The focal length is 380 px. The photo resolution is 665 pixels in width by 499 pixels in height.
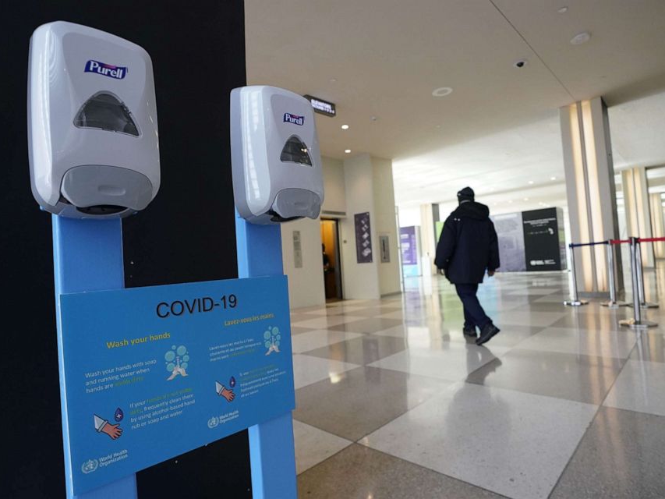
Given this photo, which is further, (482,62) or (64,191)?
(482,62)

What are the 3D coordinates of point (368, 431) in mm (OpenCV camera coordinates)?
(201, 1021, 2158)

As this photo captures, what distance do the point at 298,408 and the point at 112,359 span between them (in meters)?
2.01

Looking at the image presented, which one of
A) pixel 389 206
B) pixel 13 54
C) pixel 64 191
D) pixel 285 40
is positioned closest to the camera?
pixel 64 191

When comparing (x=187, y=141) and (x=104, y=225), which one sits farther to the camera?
(x=187, y=141)

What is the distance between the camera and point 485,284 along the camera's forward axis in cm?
1185

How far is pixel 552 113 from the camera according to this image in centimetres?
789

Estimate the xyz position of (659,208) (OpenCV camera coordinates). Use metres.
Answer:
(20.94, -2.61, 24.63)

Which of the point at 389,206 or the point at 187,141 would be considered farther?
the point at 389,206

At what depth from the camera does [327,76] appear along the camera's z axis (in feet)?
18.3

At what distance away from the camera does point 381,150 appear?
9579 millimetres

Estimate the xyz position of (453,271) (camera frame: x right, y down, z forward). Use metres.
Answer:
(1.34, 0.25, 4.27)

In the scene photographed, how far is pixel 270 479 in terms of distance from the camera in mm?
1039

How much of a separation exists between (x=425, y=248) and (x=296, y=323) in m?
15.0

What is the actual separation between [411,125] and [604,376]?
6.19 m

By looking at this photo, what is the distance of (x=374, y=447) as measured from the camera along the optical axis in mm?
1979

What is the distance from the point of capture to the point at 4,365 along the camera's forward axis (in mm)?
937

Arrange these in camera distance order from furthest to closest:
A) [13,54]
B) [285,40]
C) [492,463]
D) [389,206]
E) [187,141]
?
[389,206], [285,40], [492,463], [187,141], [13,54]

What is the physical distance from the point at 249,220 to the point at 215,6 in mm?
959

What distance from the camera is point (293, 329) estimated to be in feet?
19.4

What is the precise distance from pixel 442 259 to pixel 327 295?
671 centimetres

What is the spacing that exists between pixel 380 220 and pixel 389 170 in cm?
152

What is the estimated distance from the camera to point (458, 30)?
4.63m
